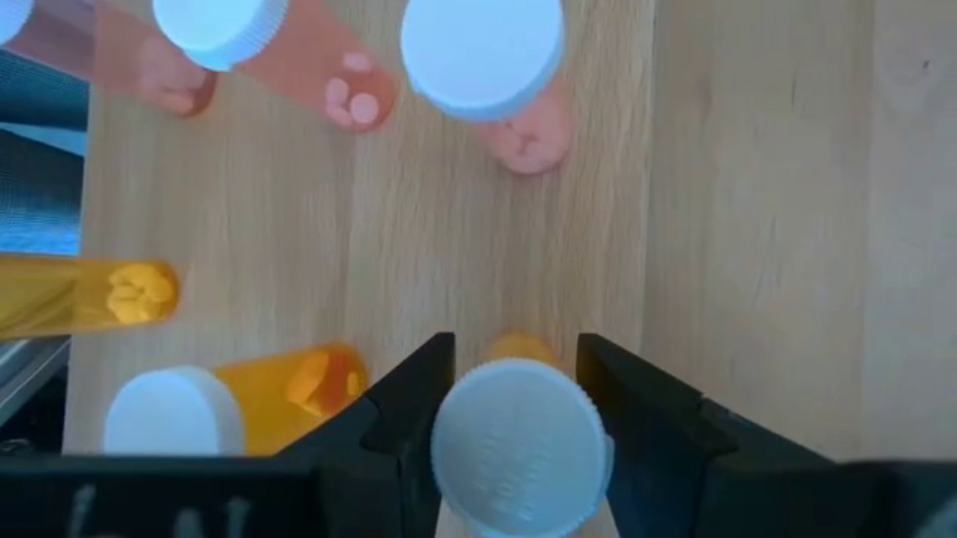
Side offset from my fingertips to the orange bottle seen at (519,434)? 0.4 centimetres to the left
